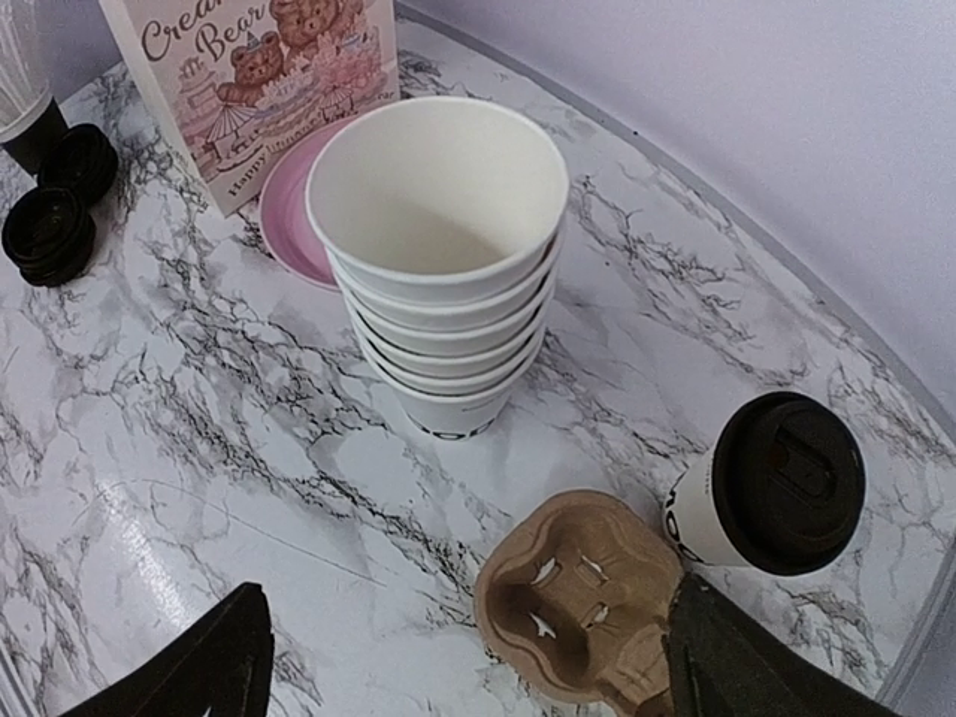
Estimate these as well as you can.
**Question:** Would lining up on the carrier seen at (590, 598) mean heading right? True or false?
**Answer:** True.

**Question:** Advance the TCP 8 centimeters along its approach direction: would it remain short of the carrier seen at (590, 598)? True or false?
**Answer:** True.

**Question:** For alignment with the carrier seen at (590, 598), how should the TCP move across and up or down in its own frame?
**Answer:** Right 7.5 centimeters, down 16.6 centimeters.

